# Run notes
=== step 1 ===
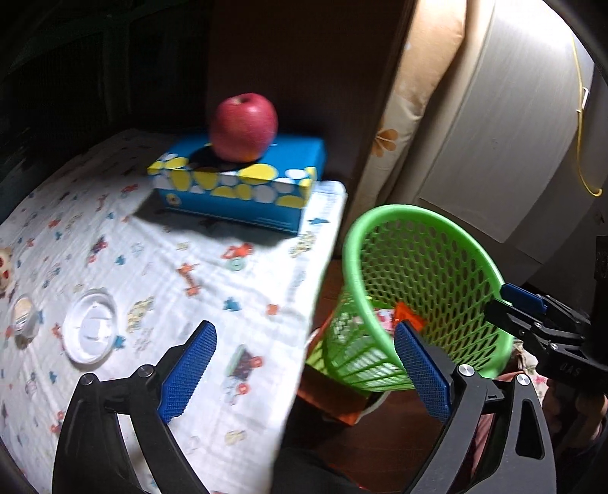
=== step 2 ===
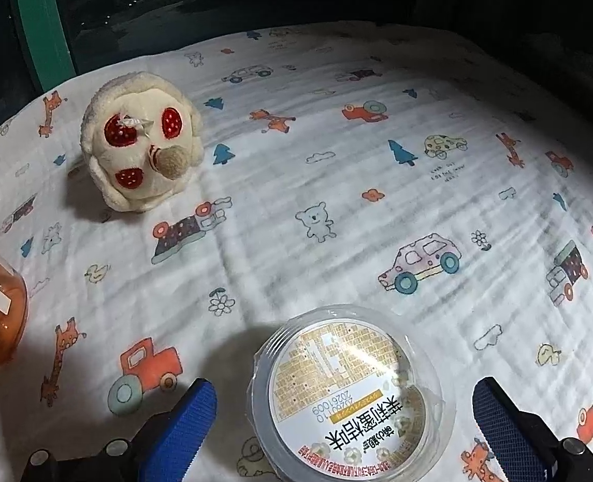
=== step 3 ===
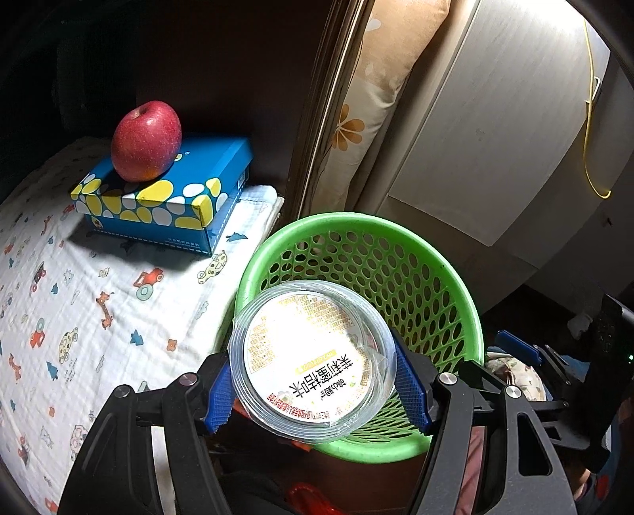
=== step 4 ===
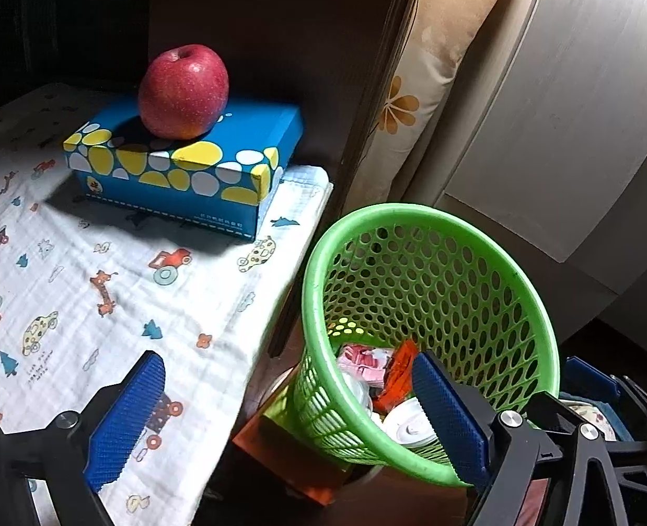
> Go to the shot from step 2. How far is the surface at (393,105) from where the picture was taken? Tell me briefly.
I'd say 10.5 inches.
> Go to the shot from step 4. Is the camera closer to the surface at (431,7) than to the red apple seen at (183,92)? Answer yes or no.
no
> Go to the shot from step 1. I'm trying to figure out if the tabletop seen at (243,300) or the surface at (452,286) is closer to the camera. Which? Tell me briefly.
The tabletop seen at (243,300), it seems.
